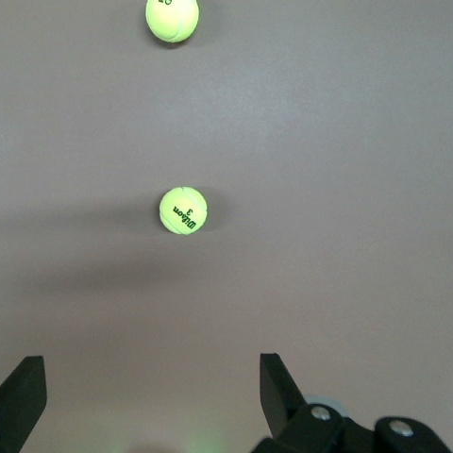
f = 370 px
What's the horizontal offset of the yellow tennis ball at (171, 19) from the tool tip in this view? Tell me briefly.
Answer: For the yellow tennis ball at (171, 19): 7 mm right.
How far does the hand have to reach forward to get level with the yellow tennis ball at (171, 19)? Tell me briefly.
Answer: 323 mm ahead.
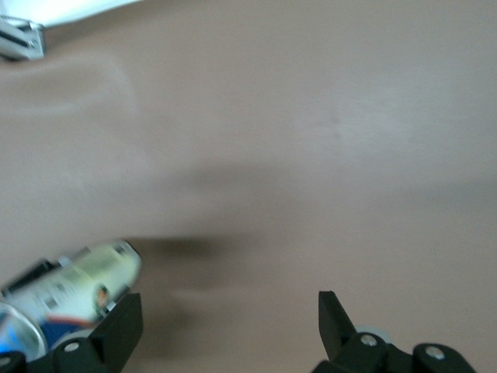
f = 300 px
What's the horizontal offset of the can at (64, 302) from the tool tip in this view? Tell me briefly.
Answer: For the can at (64, 302): 171 mm left.
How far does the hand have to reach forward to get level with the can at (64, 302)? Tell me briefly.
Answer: 125 mm ahead.
